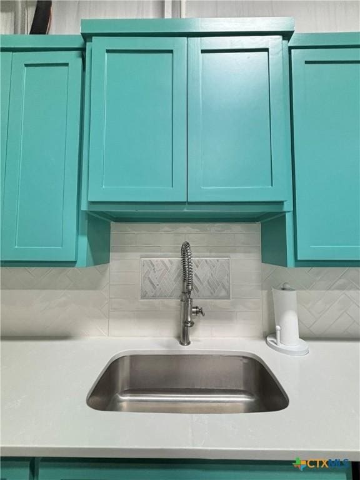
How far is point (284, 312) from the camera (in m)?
1.019
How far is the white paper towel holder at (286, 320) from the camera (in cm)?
101.7
